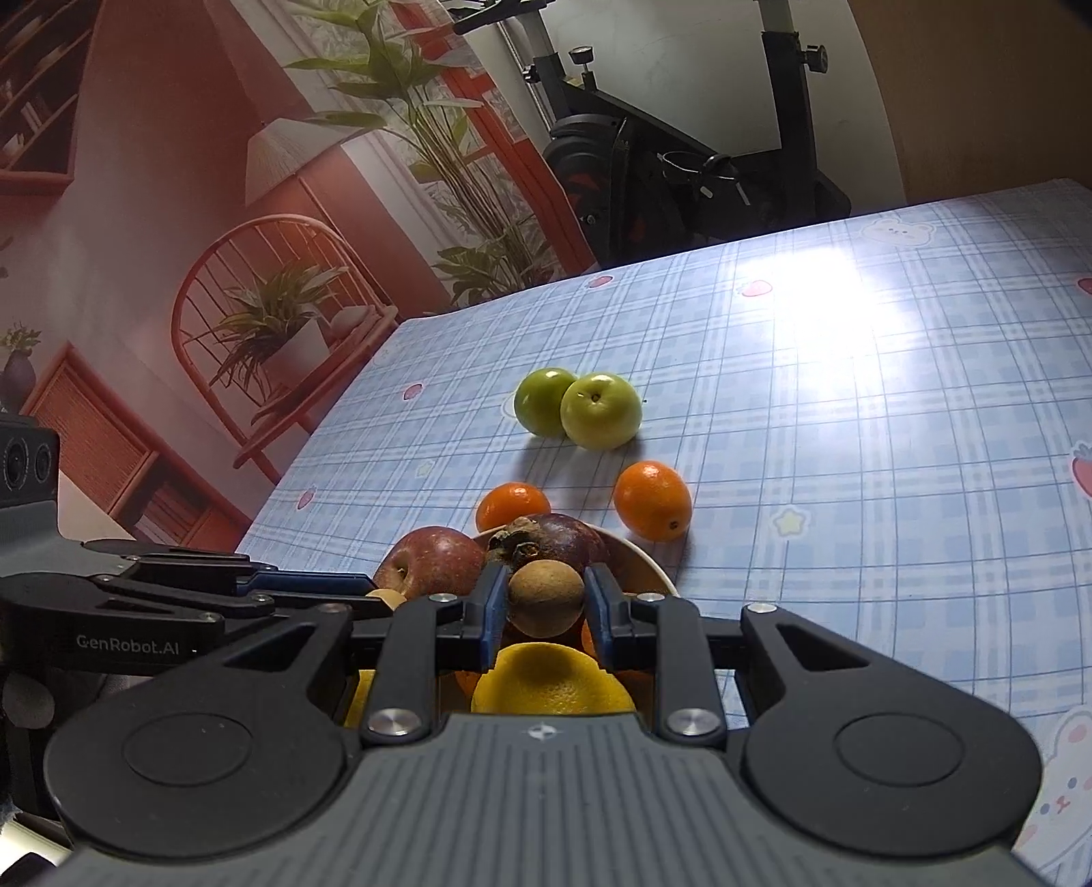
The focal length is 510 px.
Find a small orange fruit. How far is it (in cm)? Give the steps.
Pixel: (654, 503)
Endpoints: (634, 464), (672, 539)
Size in the image = sqrt((672 - 634)^2 + (539 - 464)^2) = 84 px
True size: about 4.0 cm
Distance = focal length * true size / size in the image = 510 * 4.0 / 84 = 24.3 cm
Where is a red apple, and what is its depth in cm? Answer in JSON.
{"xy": [426, 561], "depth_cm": 22.8}
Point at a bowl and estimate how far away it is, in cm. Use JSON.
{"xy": [639, 574], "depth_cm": 21.1}
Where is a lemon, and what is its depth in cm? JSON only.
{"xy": [532, 679], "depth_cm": 14.4}
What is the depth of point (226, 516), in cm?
89.3
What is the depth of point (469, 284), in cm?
106.9
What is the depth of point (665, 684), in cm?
6.6
